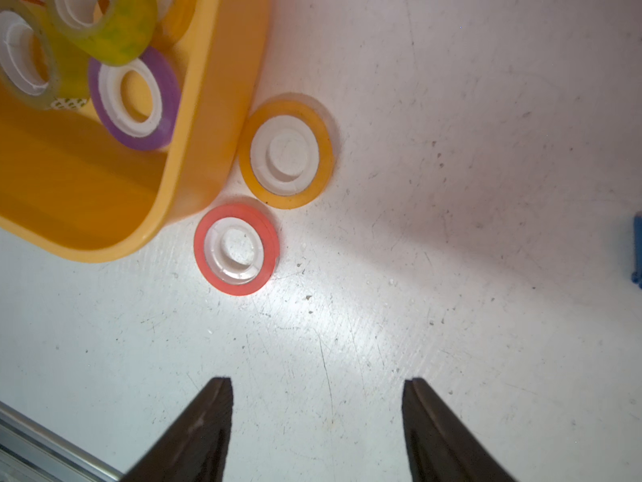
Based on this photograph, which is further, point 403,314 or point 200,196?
point 403,314

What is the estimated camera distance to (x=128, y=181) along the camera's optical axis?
0.568ft

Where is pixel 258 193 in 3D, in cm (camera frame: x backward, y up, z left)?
(-15.6, 2.5, 3.6)

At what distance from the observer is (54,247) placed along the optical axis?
0.115m

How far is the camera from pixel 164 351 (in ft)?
0.665

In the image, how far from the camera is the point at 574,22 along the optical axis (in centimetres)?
12.0

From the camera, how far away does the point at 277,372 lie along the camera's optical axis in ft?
0.618

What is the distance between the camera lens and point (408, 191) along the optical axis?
148 mm

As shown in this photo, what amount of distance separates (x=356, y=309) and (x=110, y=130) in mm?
180

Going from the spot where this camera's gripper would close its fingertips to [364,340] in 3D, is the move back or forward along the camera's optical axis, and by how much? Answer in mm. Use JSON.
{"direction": "forward", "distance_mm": 76}

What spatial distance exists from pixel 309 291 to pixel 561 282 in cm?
14.0

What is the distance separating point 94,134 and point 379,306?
0.208 metres

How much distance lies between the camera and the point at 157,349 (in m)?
0.204

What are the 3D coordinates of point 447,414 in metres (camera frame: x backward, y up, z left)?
(-0.074, -0.045, -0.035)

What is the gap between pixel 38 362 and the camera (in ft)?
0.755

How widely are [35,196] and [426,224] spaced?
0.664 ft

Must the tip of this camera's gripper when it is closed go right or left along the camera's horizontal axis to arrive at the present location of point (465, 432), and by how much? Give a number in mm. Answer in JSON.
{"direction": "right", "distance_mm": 35}

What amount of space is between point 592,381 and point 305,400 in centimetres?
17.2

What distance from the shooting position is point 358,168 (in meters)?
0.151

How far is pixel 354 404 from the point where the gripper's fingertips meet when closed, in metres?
0.103

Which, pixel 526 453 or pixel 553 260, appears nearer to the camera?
pixel 553 260

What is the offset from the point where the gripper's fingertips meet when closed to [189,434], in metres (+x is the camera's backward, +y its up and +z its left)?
(0.026, 0.005, 0.036)

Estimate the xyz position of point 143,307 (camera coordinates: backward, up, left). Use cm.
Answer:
(-19.8, -4.5, 12.9)

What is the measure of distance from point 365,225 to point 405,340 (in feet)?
0.235
